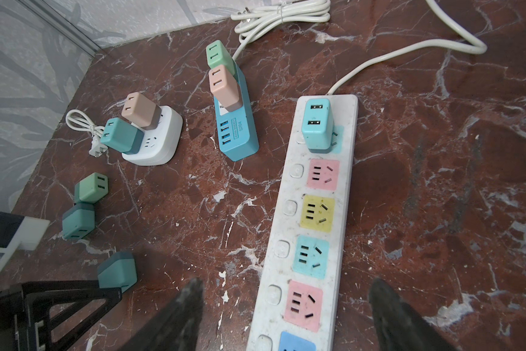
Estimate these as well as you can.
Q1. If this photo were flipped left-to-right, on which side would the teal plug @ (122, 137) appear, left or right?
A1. right

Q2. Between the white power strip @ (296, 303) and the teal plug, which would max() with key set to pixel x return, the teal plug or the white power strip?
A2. the white power strip

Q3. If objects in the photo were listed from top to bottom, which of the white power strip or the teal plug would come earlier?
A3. the teal plug

